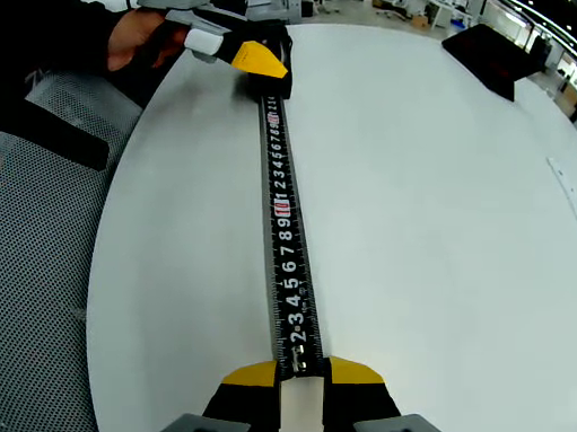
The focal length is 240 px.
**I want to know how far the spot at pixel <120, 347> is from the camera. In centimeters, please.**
12.4cm or so.

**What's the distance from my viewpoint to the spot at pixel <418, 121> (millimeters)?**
195mm, roughly.

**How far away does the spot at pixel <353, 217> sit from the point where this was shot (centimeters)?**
That's 15.4cm.

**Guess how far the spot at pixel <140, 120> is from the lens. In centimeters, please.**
Approximately 24.6cm.

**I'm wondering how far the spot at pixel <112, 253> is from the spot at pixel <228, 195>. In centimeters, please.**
Around 11.4cm, point to point.

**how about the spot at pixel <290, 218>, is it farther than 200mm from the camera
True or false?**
false

